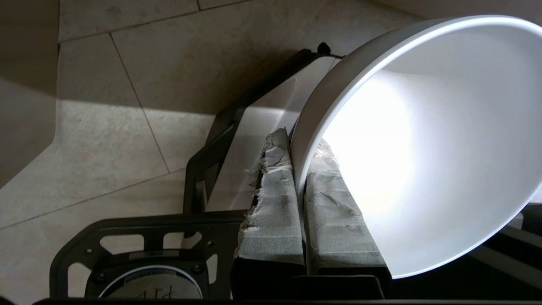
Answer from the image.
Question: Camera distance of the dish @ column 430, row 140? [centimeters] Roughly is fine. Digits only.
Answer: 14

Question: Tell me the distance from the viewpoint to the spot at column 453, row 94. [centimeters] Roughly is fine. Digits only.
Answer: 12

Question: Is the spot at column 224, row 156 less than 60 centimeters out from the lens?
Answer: yes

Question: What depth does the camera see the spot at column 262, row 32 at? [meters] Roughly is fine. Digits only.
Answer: 0.63

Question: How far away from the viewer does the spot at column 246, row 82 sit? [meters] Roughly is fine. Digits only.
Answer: 0.66

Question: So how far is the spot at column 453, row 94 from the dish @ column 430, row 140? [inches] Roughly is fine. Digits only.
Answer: 1

